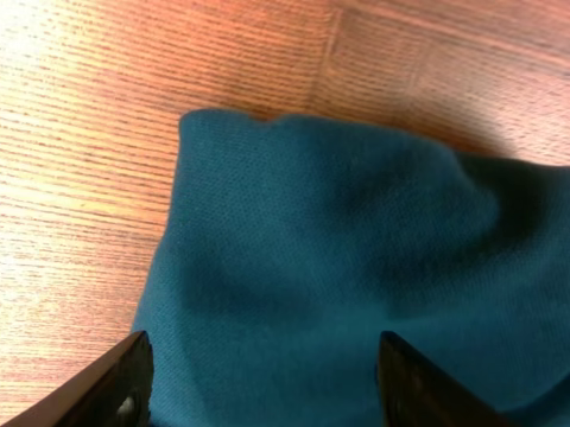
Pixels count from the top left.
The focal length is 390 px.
Depth estimate for pixel (386, 89), please. Report lengths in centimeters. Answer: roughly 15.1 cm
Depth estimate for pixel (46, 288), please. Report lengths in centimeters. Answer: roughly 15.6 cm
Depth estimate for pixel (407, 40), please. Report lengths in centimeters. Answer: roughly 14.5 cm
Depth estimate for pixel (342, 217), please. Report lengths in centimeters. Answer: roughly 12.3 cm
Depth estimate for pixel (354, 318), please. Report lengths in centimeters. Answer: roughly 12.9 cm
